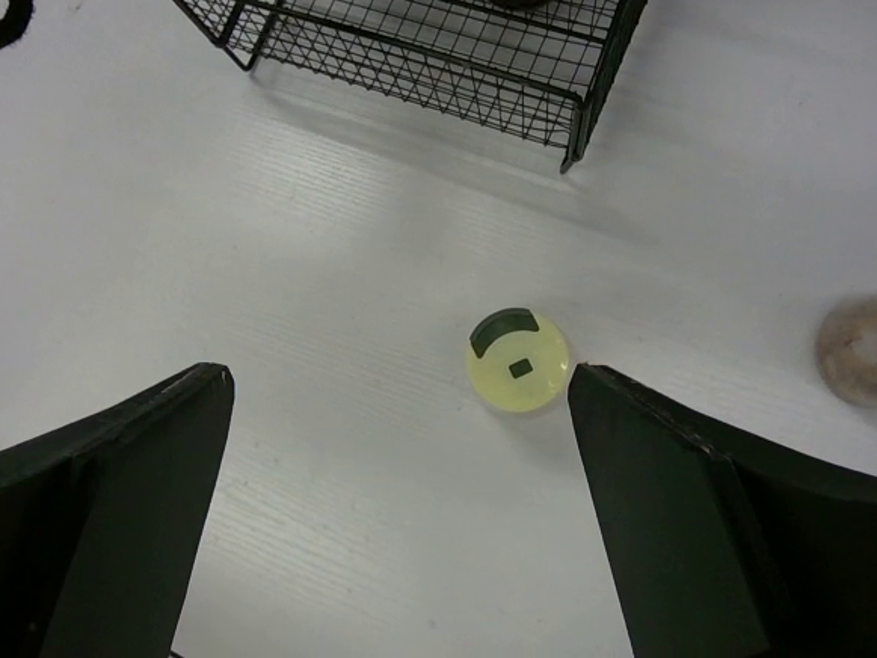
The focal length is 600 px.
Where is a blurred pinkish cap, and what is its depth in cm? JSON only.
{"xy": [855, 350], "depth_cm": 32.5}
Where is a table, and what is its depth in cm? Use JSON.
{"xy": [147, 160], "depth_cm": 45.2}
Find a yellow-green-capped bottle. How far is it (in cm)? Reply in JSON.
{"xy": [520, 364], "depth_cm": 26.5}
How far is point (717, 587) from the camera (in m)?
0.080
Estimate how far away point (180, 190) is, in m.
0.442
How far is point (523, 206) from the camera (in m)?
0.383
